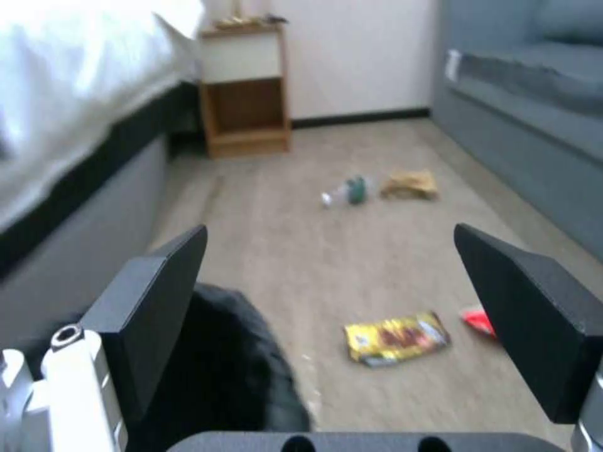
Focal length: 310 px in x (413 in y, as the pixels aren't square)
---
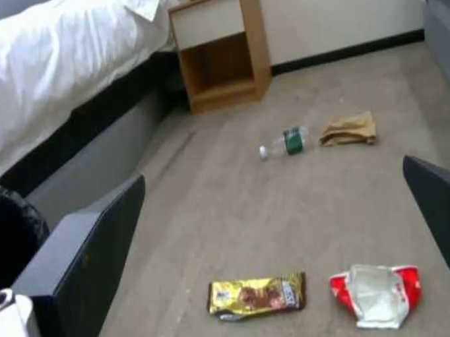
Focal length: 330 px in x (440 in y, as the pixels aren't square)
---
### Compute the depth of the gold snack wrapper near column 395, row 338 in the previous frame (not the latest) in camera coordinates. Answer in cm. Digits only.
61.3

